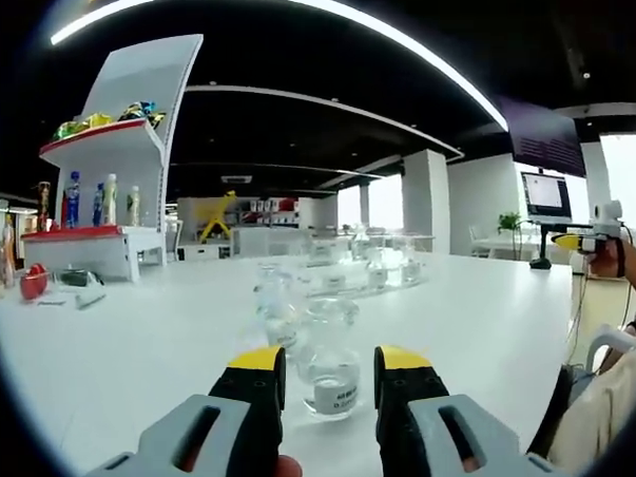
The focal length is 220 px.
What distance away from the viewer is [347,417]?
5.09 inches

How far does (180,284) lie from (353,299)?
0.474m

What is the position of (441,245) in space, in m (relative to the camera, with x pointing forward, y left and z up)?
(4.221, -2.611, -0.145)

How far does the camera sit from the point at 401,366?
70 mm

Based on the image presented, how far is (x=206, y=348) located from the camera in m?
0.230

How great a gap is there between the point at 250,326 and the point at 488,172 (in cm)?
570.9

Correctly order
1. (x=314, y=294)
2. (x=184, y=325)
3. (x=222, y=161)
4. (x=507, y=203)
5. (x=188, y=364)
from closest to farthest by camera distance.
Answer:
(x=188, y=364) → (x=184, y=325) → (x=314, y=294) → (x=507, y=203) → (x=222, y=161)

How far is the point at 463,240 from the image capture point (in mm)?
4682

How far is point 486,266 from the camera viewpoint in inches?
25.34

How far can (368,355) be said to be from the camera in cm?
22.5

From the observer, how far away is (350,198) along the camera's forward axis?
599.5 centimetres

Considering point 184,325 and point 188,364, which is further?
point 184,325

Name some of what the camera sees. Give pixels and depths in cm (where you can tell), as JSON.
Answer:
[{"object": "clear reagent bottle", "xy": [331, 374]}, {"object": "white desk", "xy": [174, 341], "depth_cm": 23.3}, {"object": "reagent rack", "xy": [348, 280], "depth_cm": 44.4}]

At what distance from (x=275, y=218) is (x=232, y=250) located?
373.3 cm

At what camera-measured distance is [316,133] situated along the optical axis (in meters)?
3.999

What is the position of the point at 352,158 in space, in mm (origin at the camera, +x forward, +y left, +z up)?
(5258, -851, 1981)

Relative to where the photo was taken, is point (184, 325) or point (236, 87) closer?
point (184, 325)

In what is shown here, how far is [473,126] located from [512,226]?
225.1 cm
